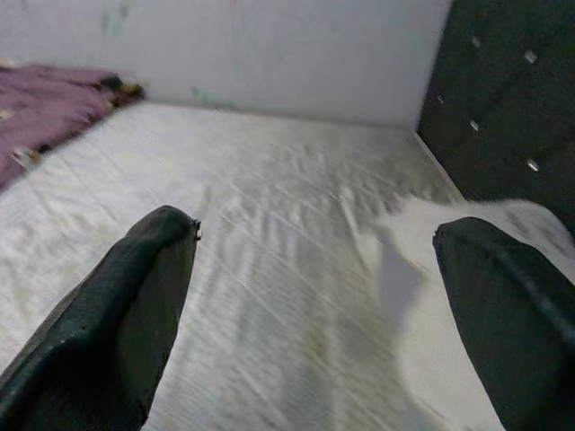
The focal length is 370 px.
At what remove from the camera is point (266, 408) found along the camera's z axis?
45.1cm

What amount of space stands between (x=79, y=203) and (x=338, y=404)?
661mm

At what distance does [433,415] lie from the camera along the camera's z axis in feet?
1.201

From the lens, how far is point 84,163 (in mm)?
947

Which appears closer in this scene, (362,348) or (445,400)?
(445,400)

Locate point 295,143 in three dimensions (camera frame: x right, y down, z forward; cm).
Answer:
(3.1, -22.2, 118.5)

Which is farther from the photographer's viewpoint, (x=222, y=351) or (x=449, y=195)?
(x=449, y=195)

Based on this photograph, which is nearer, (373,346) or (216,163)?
(373,346)

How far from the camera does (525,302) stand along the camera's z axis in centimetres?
6.6

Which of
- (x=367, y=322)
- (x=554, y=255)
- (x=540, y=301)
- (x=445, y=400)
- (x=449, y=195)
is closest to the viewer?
(x=540, y=301)

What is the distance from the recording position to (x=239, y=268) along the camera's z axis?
66.3cm

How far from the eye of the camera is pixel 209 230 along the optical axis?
75.0 centimetres

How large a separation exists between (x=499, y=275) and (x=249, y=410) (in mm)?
446

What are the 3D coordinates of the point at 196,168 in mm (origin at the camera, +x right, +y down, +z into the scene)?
(-236, -116, 979)

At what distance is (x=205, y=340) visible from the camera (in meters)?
0.525

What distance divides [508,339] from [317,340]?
1.642 ft

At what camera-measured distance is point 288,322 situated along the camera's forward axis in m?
0.567

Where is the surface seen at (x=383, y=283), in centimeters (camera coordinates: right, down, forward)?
(15.0, 10.9, 56.5)

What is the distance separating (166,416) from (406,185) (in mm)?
796

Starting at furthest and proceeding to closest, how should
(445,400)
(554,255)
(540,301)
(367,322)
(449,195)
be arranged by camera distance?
(449,195), (367,322), (554,255), (445,400), (540,301)

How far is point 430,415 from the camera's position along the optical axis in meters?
0.368

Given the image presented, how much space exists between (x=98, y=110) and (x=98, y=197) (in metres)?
0.526

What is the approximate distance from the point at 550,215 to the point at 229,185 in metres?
0.658
